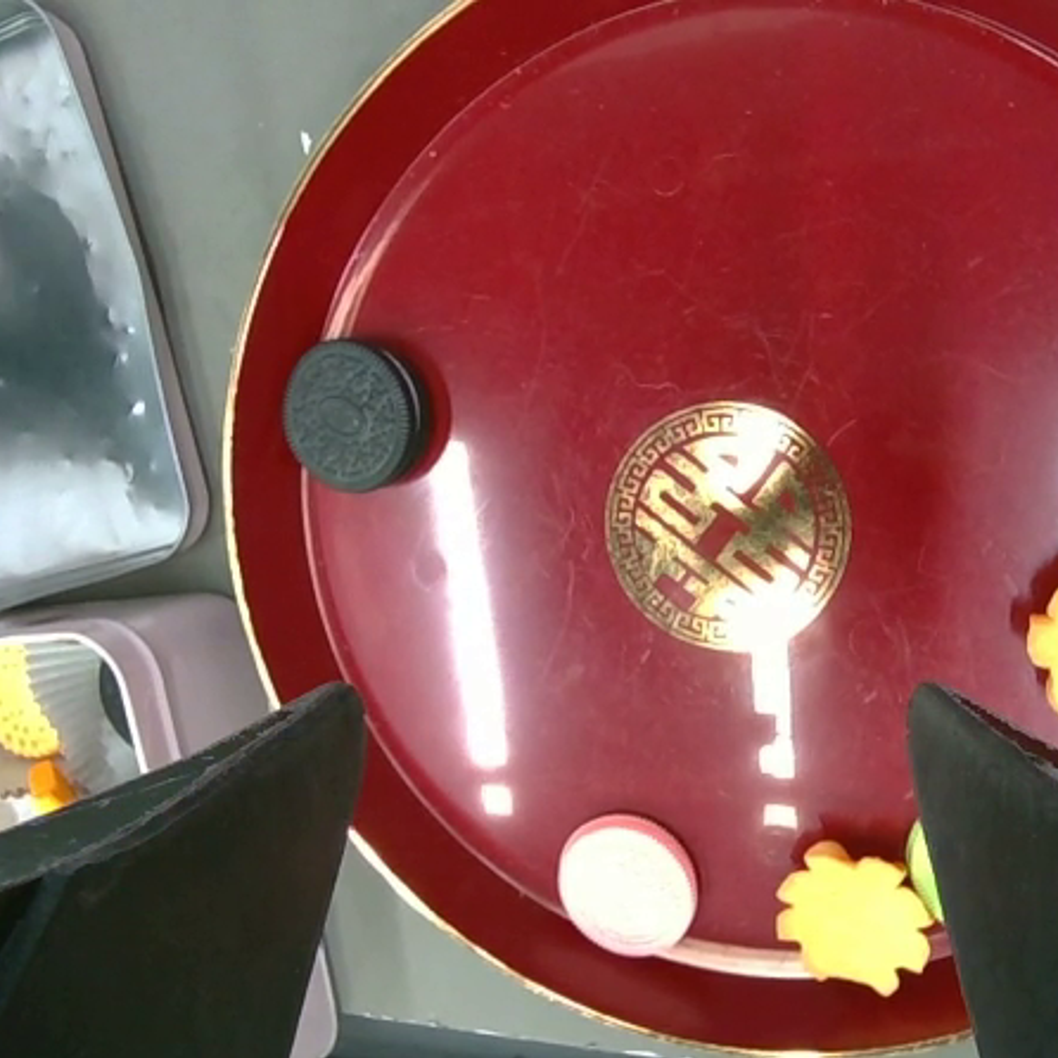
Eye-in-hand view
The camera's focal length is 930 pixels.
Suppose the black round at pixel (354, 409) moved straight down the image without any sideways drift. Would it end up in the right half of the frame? No.
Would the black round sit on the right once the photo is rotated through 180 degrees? Yes.
